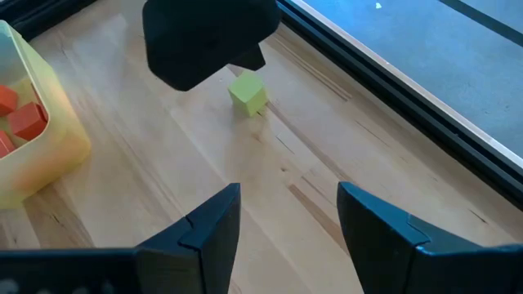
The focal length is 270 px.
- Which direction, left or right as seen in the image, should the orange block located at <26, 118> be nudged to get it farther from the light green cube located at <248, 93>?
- Left.
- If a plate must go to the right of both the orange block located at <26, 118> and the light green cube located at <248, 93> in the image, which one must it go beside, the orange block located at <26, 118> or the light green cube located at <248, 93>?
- The light green cube.
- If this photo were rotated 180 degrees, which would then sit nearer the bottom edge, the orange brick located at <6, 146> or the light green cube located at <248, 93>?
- The light green cube.
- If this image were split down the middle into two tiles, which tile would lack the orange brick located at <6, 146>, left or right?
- Right.
